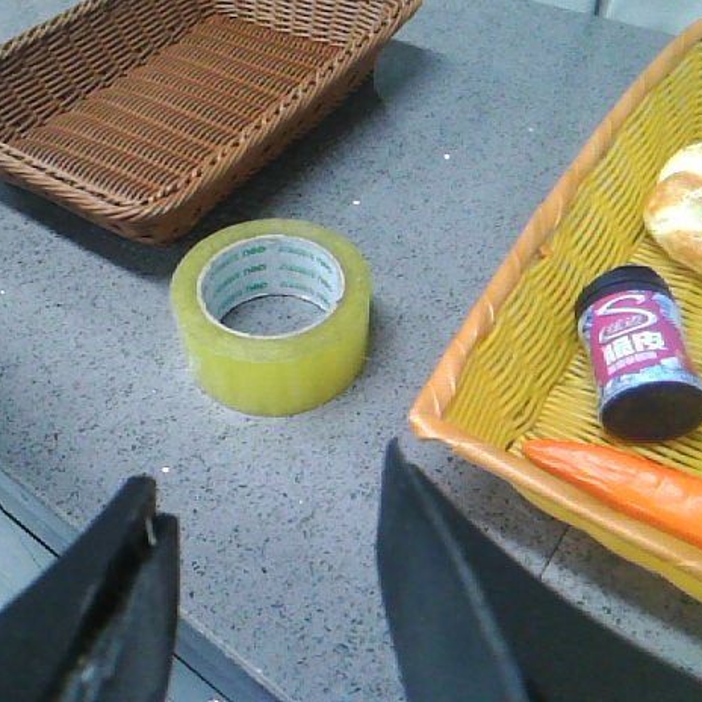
**Which vertical edge of the picture, left or right, is nearest to the croissant?**
right

**Suppose you stand behind the camera facing the same way. Which shoulder, right or left, is the yellow basket near [510, 383] farther from?**
left

**If this photo were cut into a left photo and a right photo, which one, right or left, would the carrot mostly fit into?**
right

**With y measured downward from the top of the image, whose center has the higher y number, the carrot or the dark jar?**
the carrot

